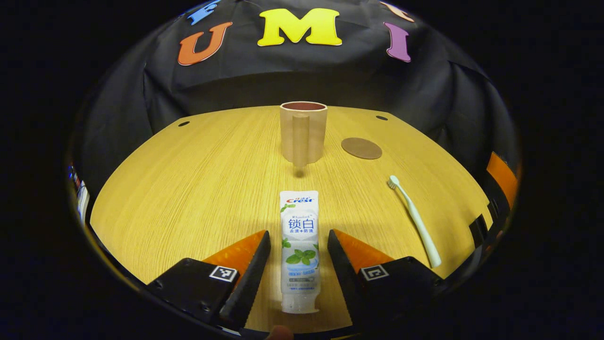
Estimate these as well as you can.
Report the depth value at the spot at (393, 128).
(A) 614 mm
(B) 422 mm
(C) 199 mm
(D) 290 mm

B

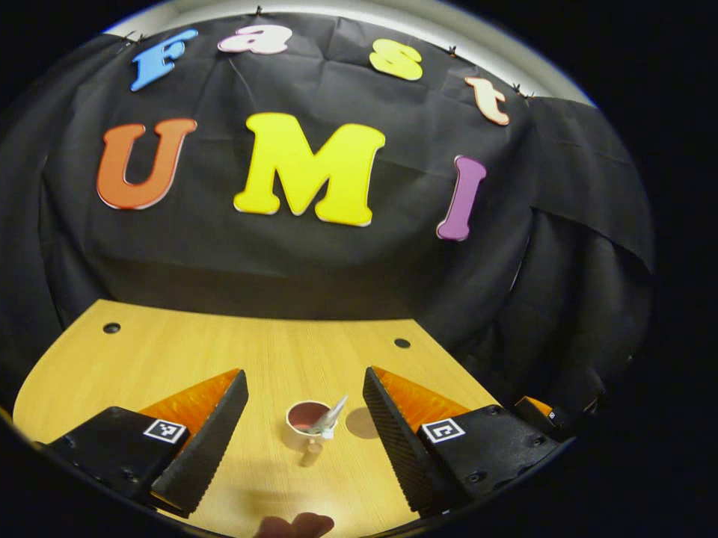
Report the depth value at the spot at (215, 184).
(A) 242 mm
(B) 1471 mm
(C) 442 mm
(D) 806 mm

C

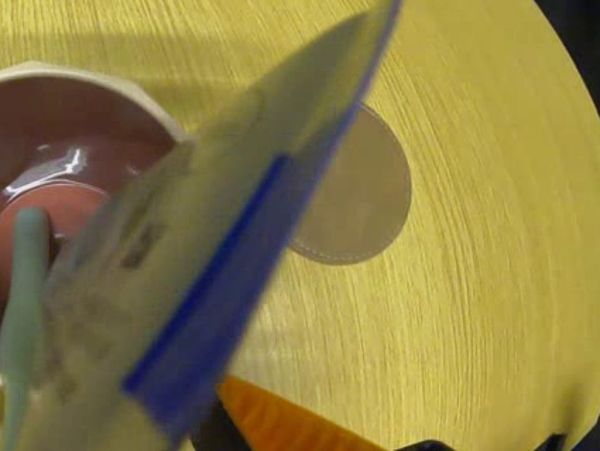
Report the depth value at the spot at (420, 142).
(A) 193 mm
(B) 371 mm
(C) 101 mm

B

